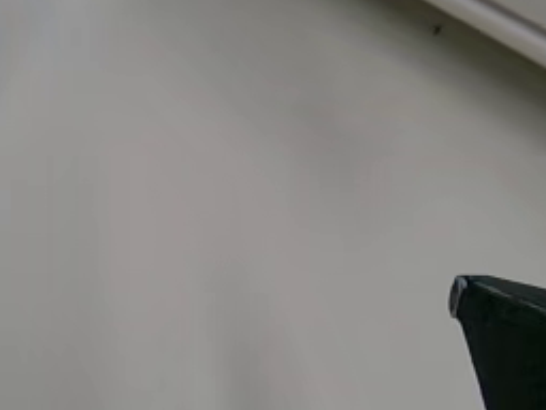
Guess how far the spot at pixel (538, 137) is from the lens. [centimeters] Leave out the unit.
25.2
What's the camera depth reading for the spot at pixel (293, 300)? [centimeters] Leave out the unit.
20.6
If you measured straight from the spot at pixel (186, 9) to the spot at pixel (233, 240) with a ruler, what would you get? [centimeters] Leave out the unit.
11.2
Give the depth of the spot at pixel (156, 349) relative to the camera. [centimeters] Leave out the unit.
19.3
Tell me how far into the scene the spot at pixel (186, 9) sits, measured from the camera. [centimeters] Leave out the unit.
29.8
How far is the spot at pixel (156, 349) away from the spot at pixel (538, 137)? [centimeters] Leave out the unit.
12.7
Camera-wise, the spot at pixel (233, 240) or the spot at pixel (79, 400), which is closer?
spot at pixel (79, 400)
